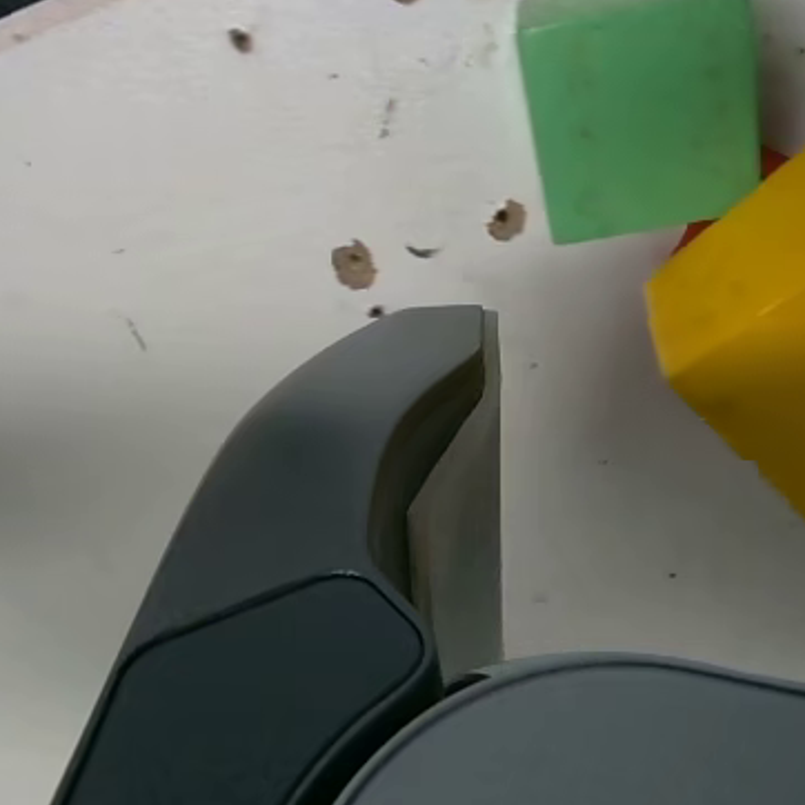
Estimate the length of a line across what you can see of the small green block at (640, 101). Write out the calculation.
Physical span ≈ 4.0 cm
Endpoints: (533, 122), (754, 80)
Span in the image = sqrt((754 - 533)^2 + (122 - 80)^2) = 225 px
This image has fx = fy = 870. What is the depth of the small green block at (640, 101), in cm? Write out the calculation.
Depth = focal length * physical span / span in the image = 870 * 4.0 / 225 = 15.5 cm
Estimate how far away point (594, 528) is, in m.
0.259
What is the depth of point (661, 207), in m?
0.166
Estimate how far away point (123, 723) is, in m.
0.068
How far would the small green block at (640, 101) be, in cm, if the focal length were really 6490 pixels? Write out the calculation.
Depth = focal length * physical span / span in the image = 6490 * 4.0 / 225 = 115.4 cm
